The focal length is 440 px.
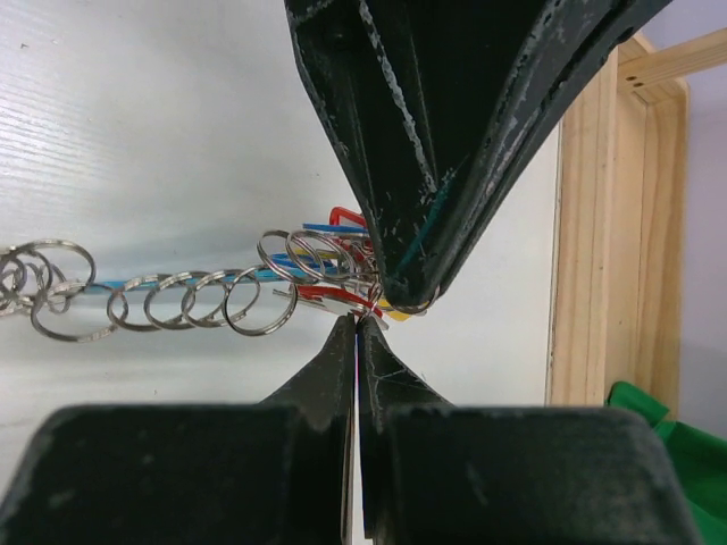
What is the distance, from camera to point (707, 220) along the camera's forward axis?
56.5 cm

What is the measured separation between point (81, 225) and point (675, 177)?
2.213 feet

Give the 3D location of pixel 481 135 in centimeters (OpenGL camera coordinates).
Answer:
(2.5, 3.0, -9.5)

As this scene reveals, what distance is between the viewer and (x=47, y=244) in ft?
0.660

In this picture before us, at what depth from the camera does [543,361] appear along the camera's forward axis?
459 millimetres

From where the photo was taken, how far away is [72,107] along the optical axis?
207 mm

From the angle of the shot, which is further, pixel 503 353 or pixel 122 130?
pixel 503 353

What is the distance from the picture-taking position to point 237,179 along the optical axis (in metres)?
0.256

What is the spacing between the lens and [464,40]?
0.092m

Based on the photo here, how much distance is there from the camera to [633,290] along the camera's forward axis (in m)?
0.586

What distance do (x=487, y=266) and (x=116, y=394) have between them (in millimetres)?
305

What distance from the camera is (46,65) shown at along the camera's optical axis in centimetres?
20.1

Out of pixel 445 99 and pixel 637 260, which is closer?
pixel 445 99

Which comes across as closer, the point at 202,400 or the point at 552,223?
the point at 202,400

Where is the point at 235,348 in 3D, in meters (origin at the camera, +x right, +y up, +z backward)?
(-0.074, -0.043, -0.256)

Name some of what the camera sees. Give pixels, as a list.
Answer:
- keyring (331,256)

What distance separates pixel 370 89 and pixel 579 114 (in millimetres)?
436

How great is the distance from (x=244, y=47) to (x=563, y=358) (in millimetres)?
400
